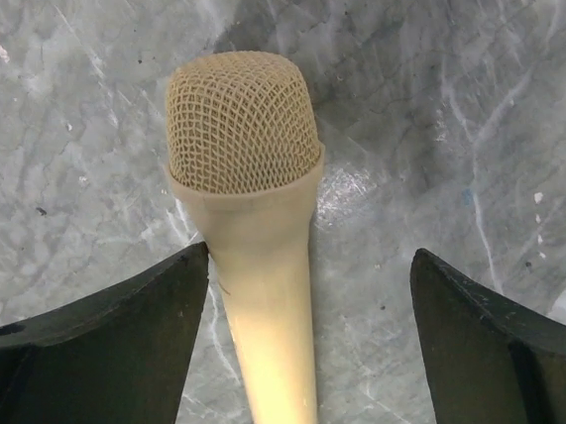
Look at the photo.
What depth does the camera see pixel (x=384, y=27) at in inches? Maybe 5.3 inches.
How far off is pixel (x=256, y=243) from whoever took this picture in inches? Its depth is about 5.3 inches.
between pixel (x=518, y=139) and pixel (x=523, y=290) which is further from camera Pixel (x=523, y=290) is deeper.
